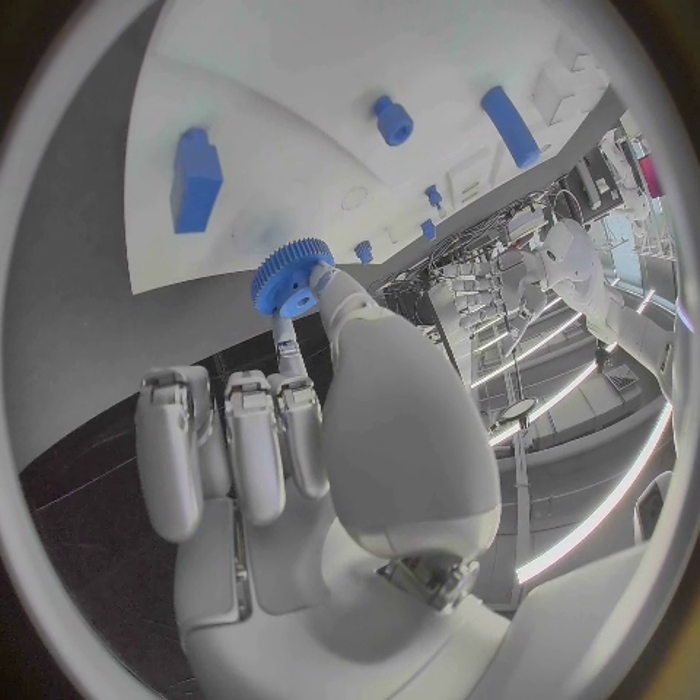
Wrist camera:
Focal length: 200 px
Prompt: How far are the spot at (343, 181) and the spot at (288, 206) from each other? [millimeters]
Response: The distance is about 40 millimeters.

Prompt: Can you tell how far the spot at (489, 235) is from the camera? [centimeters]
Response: Around 52.6 centimeters.

